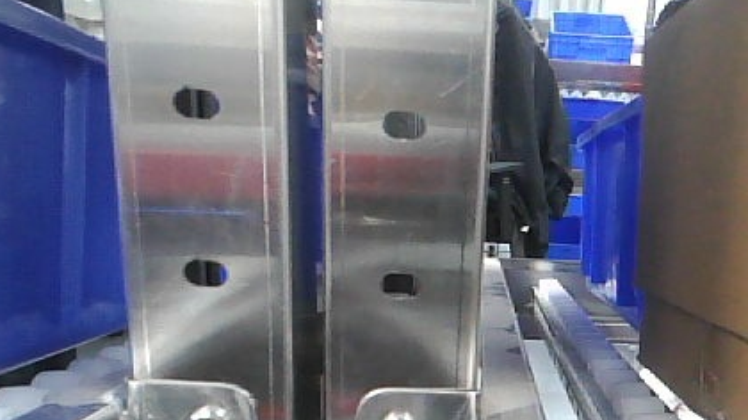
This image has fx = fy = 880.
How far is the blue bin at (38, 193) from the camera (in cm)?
43.4
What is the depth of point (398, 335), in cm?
28.2
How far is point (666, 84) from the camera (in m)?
0.50
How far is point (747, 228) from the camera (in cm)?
35.7
